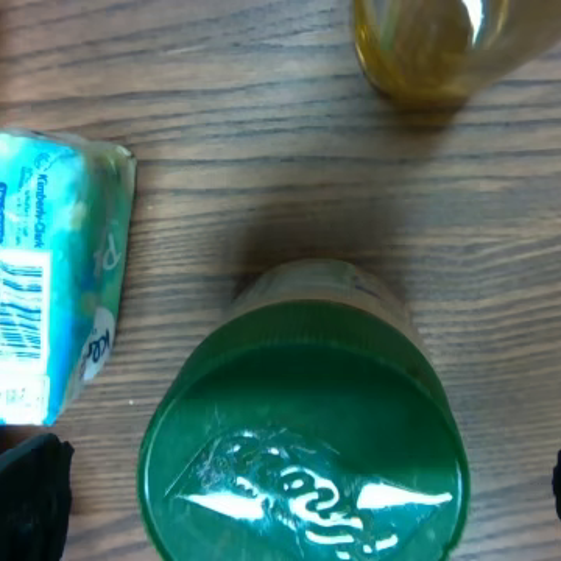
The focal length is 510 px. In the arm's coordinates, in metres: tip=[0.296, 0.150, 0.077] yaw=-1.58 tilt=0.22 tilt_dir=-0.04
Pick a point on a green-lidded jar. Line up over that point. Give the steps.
Green-lidded jar: at (304, 466)
Going straight down, the gripper lands at: (324, 460)
Offset right in the picture: about -0.004 m
Offset up in the picture: about -0.001 m
Picture right, in the arm's axes = (cos(yaw), sin(yaw)) = (cos(-1.58), sin(-1.58)) = (-0.009, -1.000)
Picture up, in the arm's axes = (-sin(yaw), cos(yaw)) = (1.000, -0.009)
Move = offset right * picture right + offset up * picture up = -0.004 * (-0.009, -1.000) + (-0.001) * (1.000, -0.009) = (-0.001, 0.004) m
Target = tip + move = (0.296, 0.150) + (-0.001, 0.004) = (0.295, 0.154) m
Distance to move = sqrt((-0.001)^2 + 0.004^2) = 0.004 m
Lined up to begin with (within 0.02 m)? 0.004 < 0.02, so yes
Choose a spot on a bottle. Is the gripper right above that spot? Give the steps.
Bottle: at (435, 45)
Going straight down, the gripper lands at: (324, 460)
Offset right in the picture: about 0.022 m
Offset up in the picture: about 0.079 m
Picture right, in the arm's axes = (cos(yaw), sin(yaw)) = (cos(-1.58), sin(-1.58)) = (-0.009, -1.000)
Picture up, in the arm's axes = (-sin(yaw), cos(yaw)) = (1.000, -0.009)
Move = offset right * picture right + offset up * picture up = 0.022 * (-0.009, -1.000) + 0.079 * (1.000, -0.009) = (0.079, -0.023) m
Target = tip + move = (0.296, 0.150) + (0.079, -0.023) = (0.375, 0.127) m
Distance to move = sqrt(0.079^2 + (-0.023)^2) = 0.082 m
Lined up (within 0.02 m)? 0.082 >= 0.02, so no
